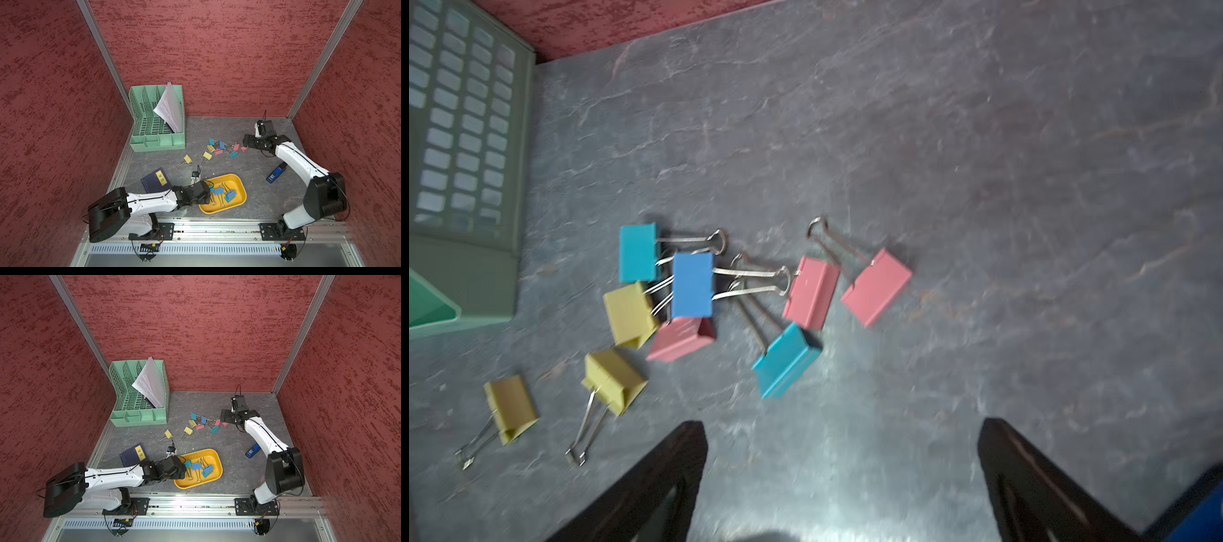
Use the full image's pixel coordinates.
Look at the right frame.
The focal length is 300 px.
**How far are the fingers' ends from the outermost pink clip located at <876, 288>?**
roughly 14.8 centimeters

